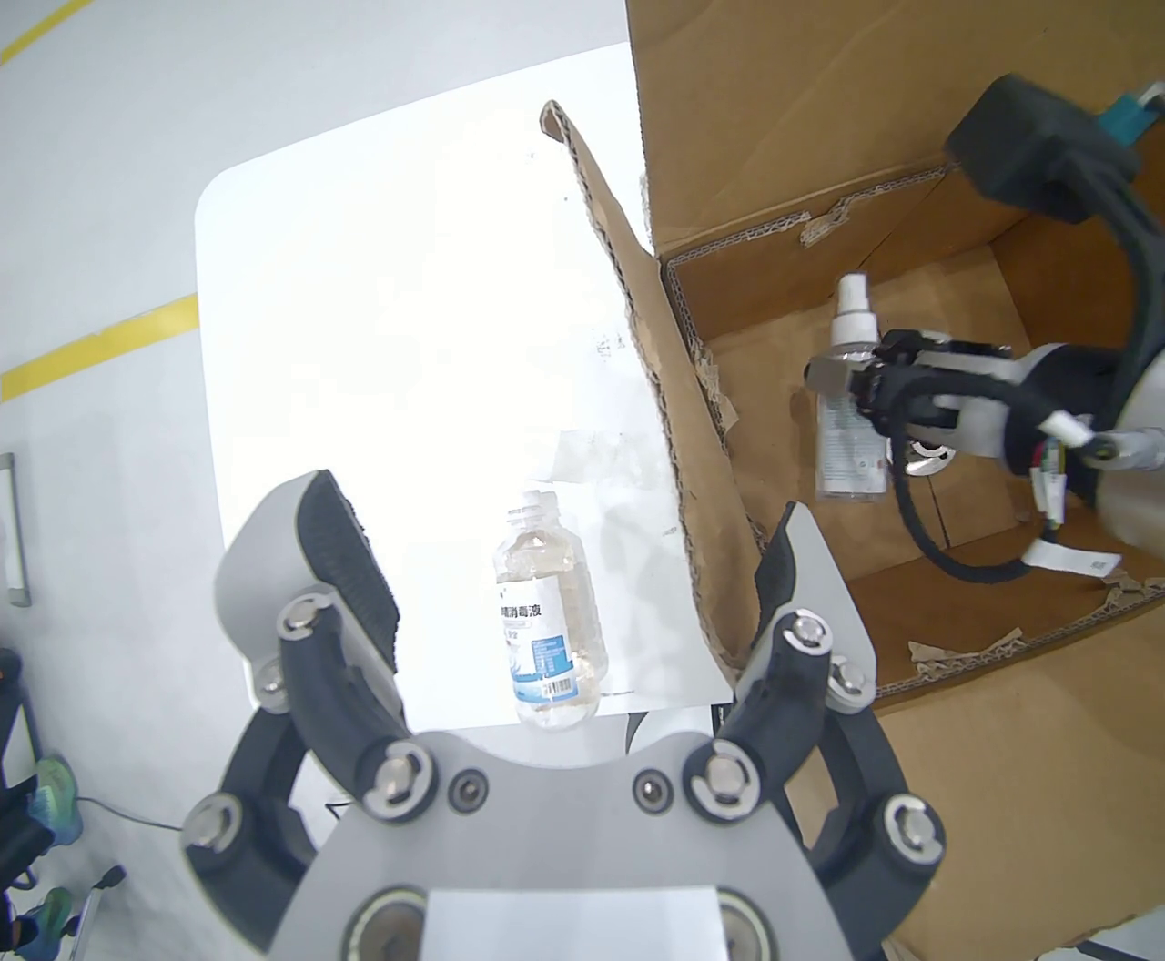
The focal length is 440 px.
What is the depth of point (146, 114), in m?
1.16
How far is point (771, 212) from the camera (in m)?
0.21
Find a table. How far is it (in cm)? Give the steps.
Location: (366, 274)
Endpoints: (396, 109), (496, 724)
Apparent size = √((496 - 396)² + (724 - 109)²) = 623 px
Actual size ≈ 58.8 cm
Distance from the camera = focal length · actual size / apparent size = 440 · 58.8 / 623 = 41.5 cm
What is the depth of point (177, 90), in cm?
114.7
